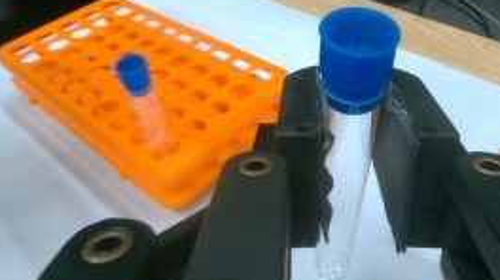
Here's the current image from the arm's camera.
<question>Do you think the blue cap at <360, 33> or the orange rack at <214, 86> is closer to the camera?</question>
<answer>The blue cap</answer>
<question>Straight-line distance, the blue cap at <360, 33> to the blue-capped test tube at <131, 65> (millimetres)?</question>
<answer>170 mm</answer>
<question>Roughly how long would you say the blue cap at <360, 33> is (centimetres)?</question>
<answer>1.9 cm</answer>
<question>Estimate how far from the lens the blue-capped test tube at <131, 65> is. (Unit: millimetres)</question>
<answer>211 mm</answer>
